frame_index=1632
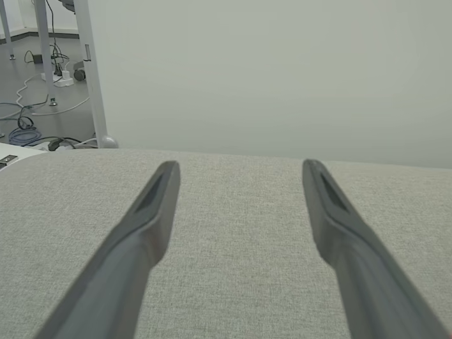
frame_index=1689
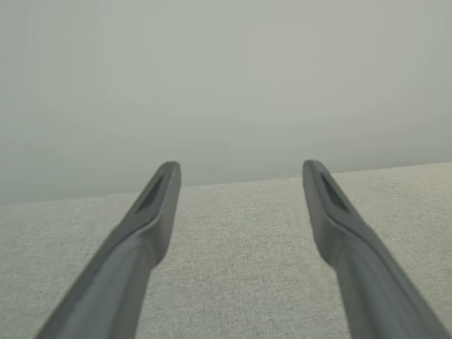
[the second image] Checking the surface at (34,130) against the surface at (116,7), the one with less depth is the surface at (116,7).
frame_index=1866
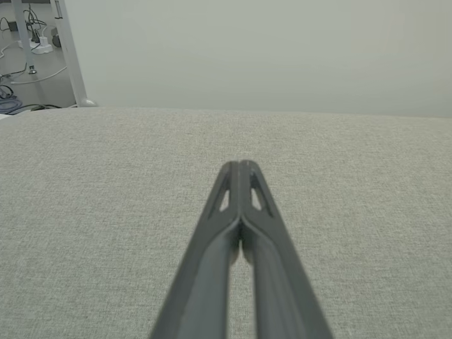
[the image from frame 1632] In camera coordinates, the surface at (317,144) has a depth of 69.4 cm.
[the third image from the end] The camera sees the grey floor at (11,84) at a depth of 175.9 cm.
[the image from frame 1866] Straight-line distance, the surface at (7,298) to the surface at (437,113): 80.8 cm.
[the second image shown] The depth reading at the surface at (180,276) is 27.9 cm.
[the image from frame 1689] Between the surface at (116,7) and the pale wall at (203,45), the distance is 15.0 cm.
